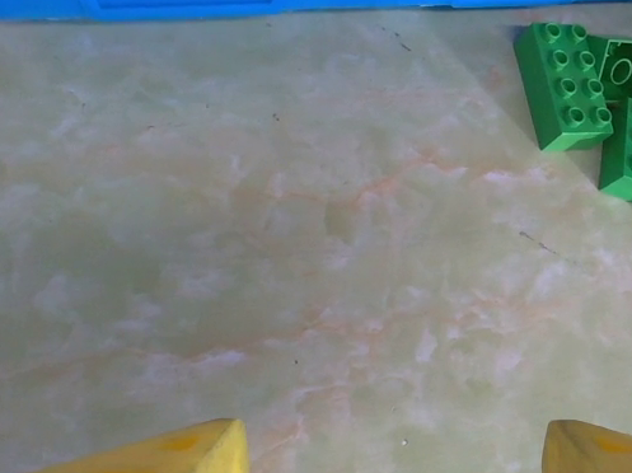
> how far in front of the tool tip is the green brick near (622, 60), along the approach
0.211 m
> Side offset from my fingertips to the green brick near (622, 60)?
Right 0.117 m
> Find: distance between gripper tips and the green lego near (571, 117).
0.195 m
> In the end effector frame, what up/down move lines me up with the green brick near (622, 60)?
Up 0.036 m
